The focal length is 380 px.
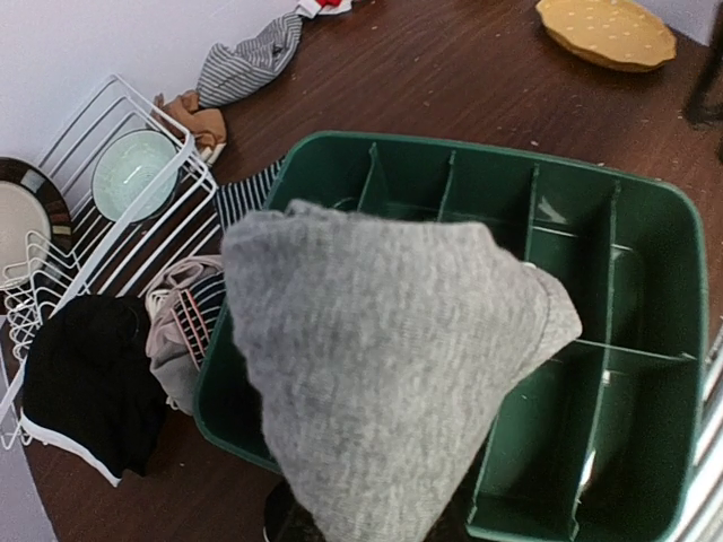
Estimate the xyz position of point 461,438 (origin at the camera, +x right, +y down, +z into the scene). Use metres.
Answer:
(0.016, 0.028, 0.063)

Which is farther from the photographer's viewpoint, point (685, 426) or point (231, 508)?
point (231, 508)

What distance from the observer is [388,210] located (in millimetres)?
327

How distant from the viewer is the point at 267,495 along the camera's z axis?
26.8 centimetres

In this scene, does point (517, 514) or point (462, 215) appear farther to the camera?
point (462, 215)

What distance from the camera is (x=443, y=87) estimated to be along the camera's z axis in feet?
1.255

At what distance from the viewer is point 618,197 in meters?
0.226

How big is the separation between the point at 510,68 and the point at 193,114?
1.304 feet

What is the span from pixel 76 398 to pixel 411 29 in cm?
57.0

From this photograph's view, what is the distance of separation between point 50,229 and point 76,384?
0.269 m

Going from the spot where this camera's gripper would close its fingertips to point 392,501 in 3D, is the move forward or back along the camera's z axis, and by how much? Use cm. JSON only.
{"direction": "back", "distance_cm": 3.5}

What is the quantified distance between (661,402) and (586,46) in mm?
391

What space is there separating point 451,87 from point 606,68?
20.3 centimetres

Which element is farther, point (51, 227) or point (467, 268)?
point (51, 227)

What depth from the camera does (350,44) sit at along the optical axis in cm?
45.0

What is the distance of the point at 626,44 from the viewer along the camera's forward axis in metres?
0.349

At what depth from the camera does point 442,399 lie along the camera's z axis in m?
0.060

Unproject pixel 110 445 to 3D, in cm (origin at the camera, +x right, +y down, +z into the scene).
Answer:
(-23.4, 14.6, 26.3)

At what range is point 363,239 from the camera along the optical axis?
5.9 cm

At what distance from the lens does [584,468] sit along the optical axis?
17.6cm

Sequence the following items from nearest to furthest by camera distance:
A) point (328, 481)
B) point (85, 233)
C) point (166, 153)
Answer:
1. point (328, 481)
2. point (166, 153)
3. point (85, 233)

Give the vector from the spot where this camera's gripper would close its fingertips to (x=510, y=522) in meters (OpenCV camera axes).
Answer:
(0.079, 0.087, 0.087)

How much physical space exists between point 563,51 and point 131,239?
581mm

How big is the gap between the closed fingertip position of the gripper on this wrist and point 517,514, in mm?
165

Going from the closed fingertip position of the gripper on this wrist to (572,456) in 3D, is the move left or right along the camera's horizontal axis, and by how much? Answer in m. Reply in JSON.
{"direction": "right", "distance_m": 0.126}

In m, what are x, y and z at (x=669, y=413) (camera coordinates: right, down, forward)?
(0.190, 0.084, 0.181)

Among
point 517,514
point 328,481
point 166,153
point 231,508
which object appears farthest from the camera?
point 166,153
